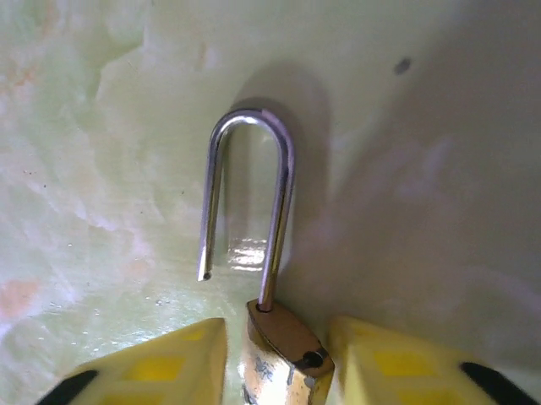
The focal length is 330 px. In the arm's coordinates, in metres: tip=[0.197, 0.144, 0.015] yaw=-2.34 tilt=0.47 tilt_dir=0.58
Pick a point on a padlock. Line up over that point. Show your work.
Padlock: pixel (270, 350)
Spot straight below the gripper: (279, 331)
Error right in the picture ≈ 0.002 m
Error up in the picture ≈ 0.002 m
Picture right, in the arm's axes = (cos(yaw), sin(yaw)) = (cos(-2.34), sin(-2.34)) = (-0.696, -0.718)
Picture up, in the arm's axes = (-sin(yaw), cos(yaw)) = (0.718, -0.696)
Move = error right * picture right + error up * picture up = 0.002 * (-0.696, -0.718) + 0.002 * (0.718, -0.696) = (0.000, -0.003) m
Goal = tip + move = (0.197, 0.144) + (0.000, -0.003) = (0.197, 0.141) m
Distance to move = sqrt(0.000^2 + (-0.003)^2) = 0.003 m
Lined up already (within 0.02 m)? 0.003 < 0.02, so yes
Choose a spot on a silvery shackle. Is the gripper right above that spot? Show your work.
Silvery shackle: pixel (287, 169)
Spot straight below the gripper: (279, 331)
Error right in the picture ≈ 0.001 m
Error up in the picture ≈ 0.046 m
Picture right, in the arm's axes = (cos(yaw), sin(yaw)) = (cos(-2.34), sin(-2.34)) = (-0.696, -0.718)
Picture up, in the arm's axes = (-sin(yaw), cos(yaw)) = (0.718, -0.696)
Move = error right * picture right + error up * picture up = 0.001 * (-0.696, -0.718) + 0.046 * (0.718, -0.696) = (0.032, -0.033) m
Goal = tip + move = (0.197, 0.144) + (0.032, -0.033) = (0.229, 0.111) m
Distance to move = sqrt(0.032^2 + (-0.033)^2) = 0.046 m
Lined up (within 0.02 m)? 0.046 >= 0.02, so no
